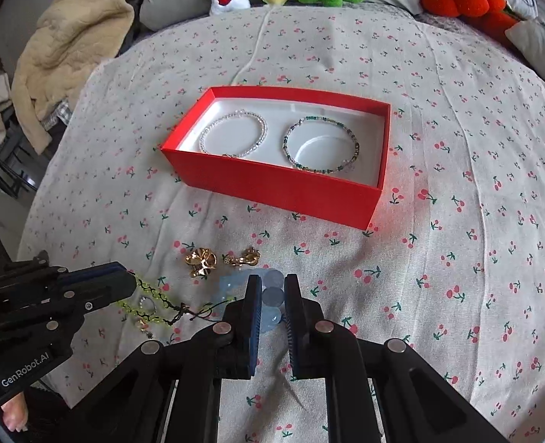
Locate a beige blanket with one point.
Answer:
(70, 40)

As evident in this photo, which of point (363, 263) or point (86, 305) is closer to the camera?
point (86, 305)

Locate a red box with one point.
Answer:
(281,189)

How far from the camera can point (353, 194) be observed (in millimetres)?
143

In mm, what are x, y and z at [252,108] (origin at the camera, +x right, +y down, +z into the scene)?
(-20, -110, 211)

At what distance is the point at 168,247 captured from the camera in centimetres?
20.2

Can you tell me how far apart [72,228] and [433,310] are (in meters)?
0.412

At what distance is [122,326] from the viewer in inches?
6.65

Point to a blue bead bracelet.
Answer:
[271, 299]

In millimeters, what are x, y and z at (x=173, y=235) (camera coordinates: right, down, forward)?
(-93, 13, 207)

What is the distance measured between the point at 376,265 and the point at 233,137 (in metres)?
0.161

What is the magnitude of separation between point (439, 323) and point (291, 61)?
0.362 metres

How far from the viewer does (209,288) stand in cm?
18.1

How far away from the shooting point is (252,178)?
171 millimetres

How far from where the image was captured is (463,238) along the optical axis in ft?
0.493

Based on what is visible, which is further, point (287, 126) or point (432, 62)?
point (432, 62)

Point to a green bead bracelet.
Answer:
(321, 145)

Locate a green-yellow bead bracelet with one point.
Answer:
(151, 301)

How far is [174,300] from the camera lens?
0.179 metres

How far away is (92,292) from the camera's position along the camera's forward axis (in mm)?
100

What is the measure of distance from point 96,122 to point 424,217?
22.32 inches

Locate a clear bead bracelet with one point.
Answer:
[233,132]

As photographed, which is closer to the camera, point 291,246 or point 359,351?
point 359,351
